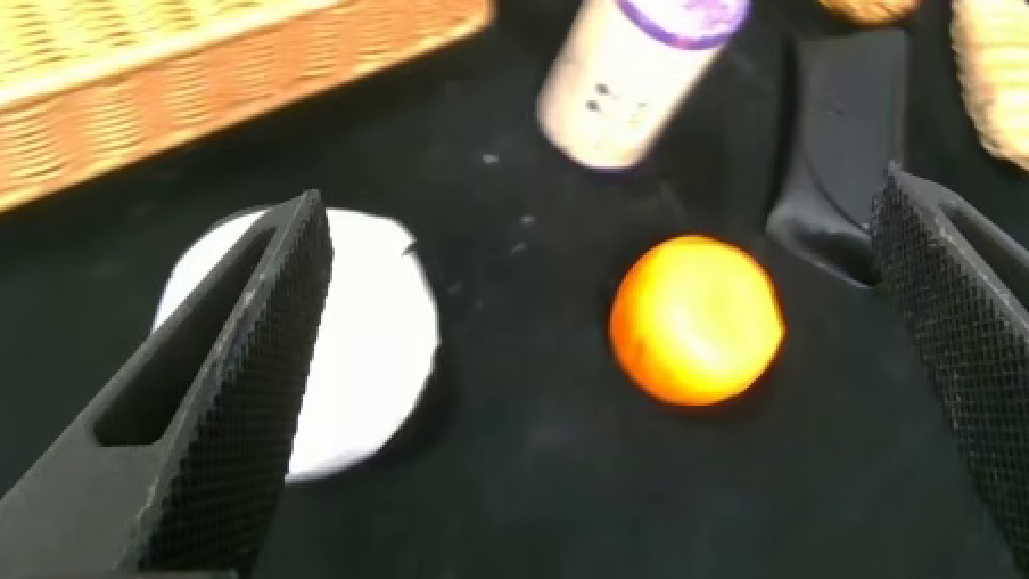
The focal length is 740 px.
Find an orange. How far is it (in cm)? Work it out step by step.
Pixel: (695, 311)
Opposite edges: (634, 382), (755, 261)
Apparent size = √((755 - 634)² + (382 - 261)²) = 171 px
Actual size ≈ 7.6 cm
Distance = focal length · actual size / apparent size = 740 · 7.6 / 171 = 32.9 cm
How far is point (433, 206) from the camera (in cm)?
35.0
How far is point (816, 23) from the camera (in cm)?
50.3
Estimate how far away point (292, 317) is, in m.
0.108
